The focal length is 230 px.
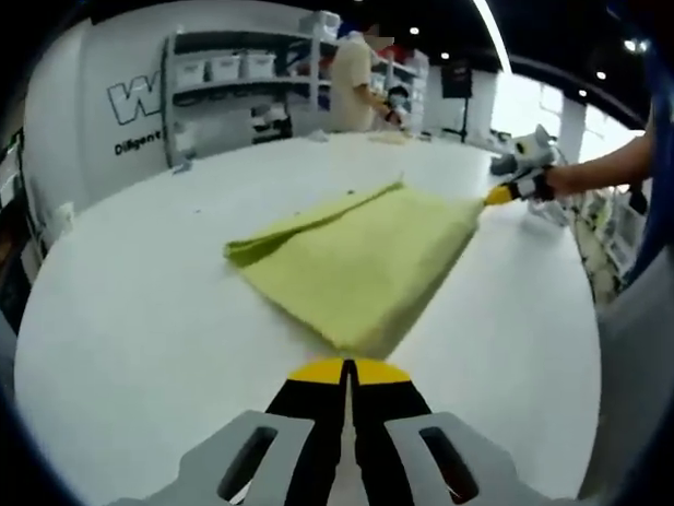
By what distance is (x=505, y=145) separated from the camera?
2.64 m

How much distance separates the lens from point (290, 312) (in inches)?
7.09

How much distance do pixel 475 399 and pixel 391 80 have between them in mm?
3927

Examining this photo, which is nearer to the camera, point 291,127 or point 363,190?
point 363,190

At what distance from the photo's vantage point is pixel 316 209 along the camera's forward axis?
335 millimetres

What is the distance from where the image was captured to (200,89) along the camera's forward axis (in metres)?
1.33

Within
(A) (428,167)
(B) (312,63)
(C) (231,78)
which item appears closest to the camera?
(A) (428,167)

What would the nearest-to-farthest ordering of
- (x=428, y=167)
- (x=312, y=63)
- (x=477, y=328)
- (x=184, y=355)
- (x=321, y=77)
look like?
(x=184, y=355) < (x=477, y=328) < (x=428, y=167) < (x=312, y=63) < (x=321, y=77)

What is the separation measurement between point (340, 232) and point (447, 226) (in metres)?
0.15

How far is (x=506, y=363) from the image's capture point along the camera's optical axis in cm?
13.3

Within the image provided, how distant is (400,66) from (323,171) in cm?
385.9

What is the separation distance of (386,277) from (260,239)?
142mm

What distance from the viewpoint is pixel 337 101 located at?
131.0cm

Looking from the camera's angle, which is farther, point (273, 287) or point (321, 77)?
point (321, 77)

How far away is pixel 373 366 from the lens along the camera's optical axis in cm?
9.6

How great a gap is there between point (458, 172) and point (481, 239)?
1.471 feet

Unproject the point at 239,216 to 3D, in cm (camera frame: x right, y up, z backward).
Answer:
(-14.6, 5.4, -32.5)

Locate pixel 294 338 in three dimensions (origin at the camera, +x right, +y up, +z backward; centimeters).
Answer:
(-3.2, -6.3, -16.4)

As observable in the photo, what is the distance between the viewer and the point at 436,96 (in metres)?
3.85

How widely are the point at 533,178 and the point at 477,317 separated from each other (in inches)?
11.61

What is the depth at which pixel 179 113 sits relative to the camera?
166.8cm

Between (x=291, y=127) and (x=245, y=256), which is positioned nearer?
(x=245, y=256)

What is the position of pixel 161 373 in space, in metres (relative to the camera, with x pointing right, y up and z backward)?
(-0.137, -0.091, -0.122)
